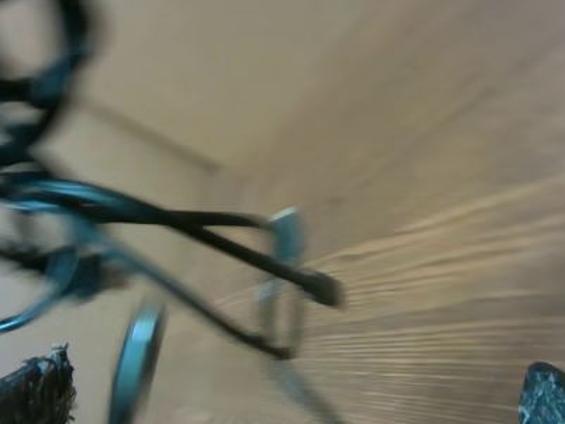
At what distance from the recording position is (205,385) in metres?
0.610

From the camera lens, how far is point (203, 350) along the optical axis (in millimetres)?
675

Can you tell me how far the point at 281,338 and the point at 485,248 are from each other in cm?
25.7

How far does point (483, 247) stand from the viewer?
280 mm

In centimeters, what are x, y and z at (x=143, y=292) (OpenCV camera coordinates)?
(-30.0, 17.4, 99.9)

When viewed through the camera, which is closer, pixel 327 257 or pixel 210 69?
pixel 327 257

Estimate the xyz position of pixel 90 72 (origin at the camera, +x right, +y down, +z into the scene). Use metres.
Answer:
(-0.385, -0.281, 0.937)

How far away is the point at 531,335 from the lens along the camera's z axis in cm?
22.8

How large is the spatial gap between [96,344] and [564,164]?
2.973ft

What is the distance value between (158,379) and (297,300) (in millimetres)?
477

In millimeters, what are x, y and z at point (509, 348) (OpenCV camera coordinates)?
(121, 73, 237)

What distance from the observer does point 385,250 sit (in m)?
0.373

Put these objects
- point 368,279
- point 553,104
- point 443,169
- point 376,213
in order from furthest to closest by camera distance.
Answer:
point 376,213 > point 368,279 > point 443,169 > point 553,104

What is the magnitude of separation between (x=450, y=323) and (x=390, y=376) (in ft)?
0.193

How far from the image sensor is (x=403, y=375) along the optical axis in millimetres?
298

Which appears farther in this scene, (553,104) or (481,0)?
(481,0)

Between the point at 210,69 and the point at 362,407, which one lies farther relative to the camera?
the point at 210,69

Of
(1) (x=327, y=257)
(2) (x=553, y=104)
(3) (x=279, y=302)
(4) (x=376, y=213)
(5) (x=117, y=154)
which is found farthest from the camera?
(5) (x=117, y=154)

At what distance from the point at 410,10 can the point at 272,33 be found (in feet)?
0.850

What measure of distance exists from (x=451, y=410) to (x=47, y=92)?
0.819 feet

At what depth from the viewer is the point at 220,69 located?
32.35 inches

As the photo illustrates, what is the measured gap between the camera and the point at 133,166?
1078 mm

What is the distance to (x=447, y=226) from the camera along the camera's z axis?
31.8cm
